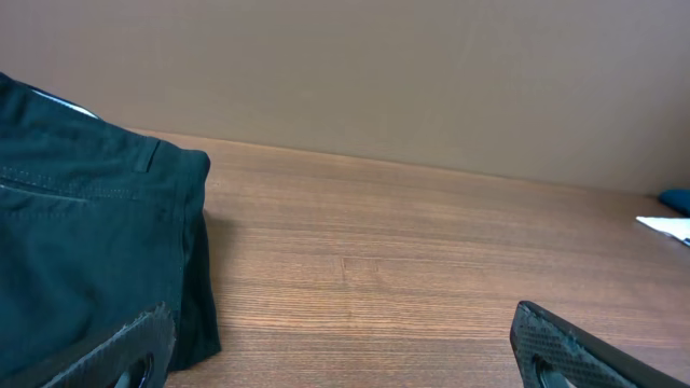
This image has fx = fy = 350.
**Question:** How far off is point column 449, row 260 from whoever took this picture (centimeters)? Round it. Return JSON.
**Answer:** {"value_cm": 42}

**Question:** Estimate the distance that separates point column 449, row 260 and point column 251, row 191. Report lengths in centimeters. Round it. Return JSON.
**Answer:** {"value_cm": 27}

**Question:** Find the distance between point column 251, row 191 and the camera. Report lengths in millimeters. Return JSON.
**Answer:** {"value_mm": 470}

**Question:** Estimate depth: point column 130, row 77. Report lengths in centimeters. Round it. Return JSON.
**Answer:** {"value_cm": 53}

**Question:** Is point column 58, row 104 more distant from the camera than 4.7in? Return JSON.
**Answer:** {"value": true}

